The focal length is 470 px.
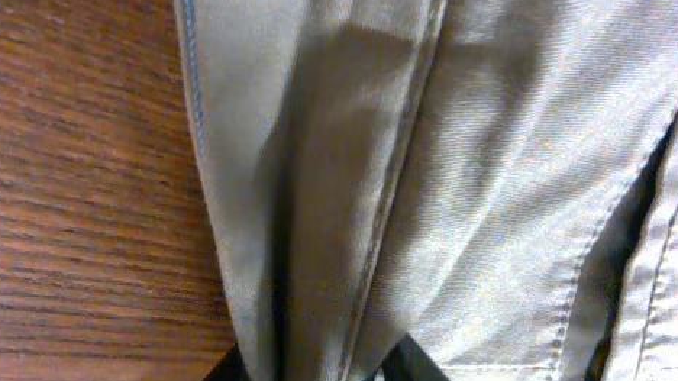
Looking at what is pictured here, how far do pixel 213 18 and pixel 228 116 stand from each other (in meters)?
0.015

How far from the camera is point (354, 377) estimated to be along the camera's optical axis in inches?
3.25

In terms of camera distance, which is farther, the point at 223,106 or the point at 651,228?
the point at 651,228

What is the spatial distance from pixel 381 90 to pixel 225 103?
0.027m

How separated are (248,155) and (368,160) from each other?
0.021 m

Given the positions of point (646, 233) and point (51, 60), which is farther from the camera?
point (646, 233)

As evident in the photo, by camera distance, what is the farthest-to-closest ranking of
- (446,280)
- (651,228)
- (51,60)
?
(651,228) → (446,280) → (51,60)

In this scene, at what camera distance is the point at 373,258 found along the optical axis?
0.085 meters

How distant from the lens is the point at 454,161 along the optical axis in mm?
88

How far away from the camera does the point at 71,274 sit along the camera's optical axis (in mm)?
78

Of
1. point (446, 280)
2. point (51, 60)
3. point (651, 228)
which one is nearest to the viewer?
point (51, 60)

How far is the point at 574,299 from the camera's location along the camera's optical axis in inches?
4.79

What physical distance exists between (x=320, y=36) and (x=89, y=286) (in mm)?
58

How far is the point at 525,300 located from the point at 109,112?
0.324 ft

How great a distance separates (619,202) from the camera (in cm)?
11.8

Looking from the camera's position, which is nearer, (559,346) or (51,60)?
(51,60)

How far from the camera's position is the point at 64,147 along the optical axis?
0.234ft

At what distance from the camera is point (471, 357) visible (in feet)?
0.373

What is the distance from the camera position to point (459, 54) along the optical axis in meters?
0.085

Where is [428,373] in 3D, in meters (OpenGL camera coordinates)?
(0.014, -0.028, -0.074)

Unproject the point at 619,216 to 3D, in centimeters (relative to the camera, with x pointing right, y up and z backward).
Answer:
(7.1, -0.7, -12.0)

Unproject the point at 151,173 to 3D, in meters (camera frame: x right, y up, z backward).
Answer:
(-0.031, 0.003, -0.078)

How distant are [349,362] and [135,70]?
0.060 m
